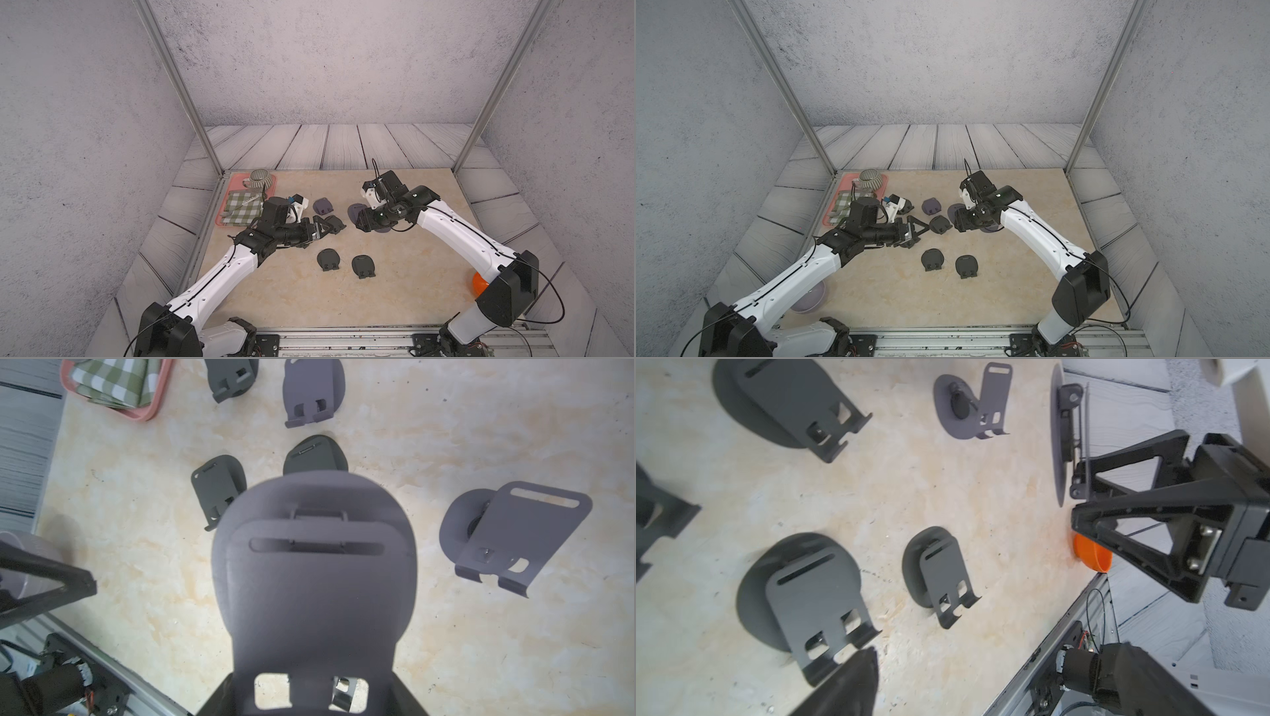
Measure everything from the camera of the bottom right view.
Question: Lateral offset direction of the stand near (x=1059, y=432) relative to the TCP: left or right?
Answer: Right.

